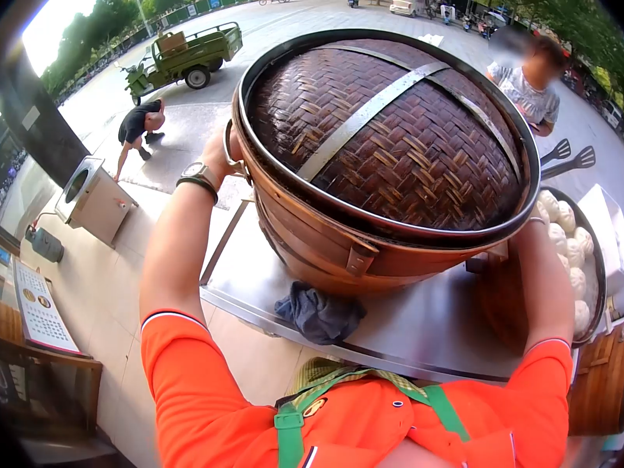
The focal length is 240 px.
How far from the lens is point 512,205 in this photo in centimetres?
20.9

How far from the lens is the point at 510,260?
367 mm

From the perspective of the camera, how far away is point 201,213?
0.921 ft

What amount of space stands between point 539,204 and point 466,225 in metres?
0.434

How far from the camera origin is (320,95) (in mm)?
223

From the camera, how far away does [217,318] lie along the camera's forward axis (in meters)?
1.290

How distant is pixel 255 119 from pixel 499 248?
1.700 ft

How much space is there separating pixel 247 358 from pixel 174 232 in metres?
1.243

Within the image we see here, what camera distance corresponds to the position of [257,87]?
0.286m

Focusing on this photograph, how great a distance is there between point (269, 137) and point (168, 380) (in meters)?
0.253

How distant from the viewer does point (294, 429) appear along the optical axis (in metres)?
0.158

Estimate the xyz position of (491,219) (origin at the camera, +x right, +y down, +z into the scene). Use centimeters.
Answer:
(18.9, -1.7, 20.1)

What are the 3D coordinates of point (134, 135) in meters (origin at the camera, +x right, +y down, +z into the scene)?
(-2.018, -1.119, 1.974)

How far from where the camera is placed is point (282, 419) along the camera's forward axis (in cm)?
17.2

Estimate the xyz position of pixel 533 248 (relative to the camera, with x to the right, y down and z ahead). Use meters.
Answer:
(0.328, 0.018, 0.240)

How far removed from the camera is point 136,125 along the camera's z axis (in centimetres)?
188.4

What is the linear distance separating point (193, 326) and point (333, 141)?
21.7 centimetres
